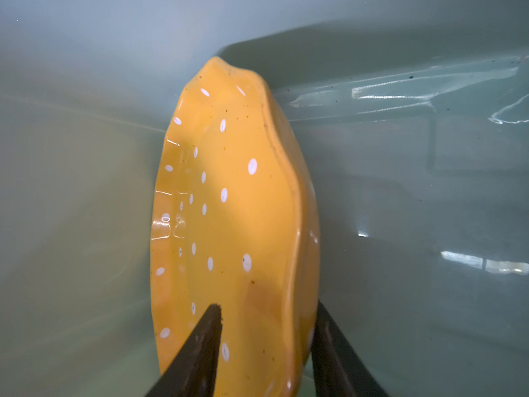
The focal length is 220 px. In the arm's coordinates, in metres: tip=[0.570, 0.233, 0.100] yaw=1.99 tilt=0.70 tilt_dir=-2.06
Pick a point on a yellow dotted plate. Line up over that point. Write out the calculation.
Yellow dotted plate: pixel (234, 227)
Going straight down, the gripper lands at: (309, 269)
Offset right in the image: about -0.024 m
Offset up in the image: about 0.032 m
Image right, in the arm's axes = (cos(yaw), sin(yaw)) = (cos(1.99), sin(1.99)) = (-0.407, 0.913)
Image up, in the arm's axes = (-sin(yaw), cos(yaw)) = (-0.913, -0.407)
Move = offset right * image right + offset up * image up = -0.024 * (-0.407, 0.913) + 0.032 * (-0.913, -0.407) = (-0.019, -0.035) m
New position = tip + move = (0.570, 0.233) + (-0.019, -0.035) = (0.551, 0.198) m
Distance to move = sqrt((-0.019)^2 + (-0.035)^2) = 0.040 m
Lined up before moving (within 0.02 m)? 0.040 >= 0.02, so no
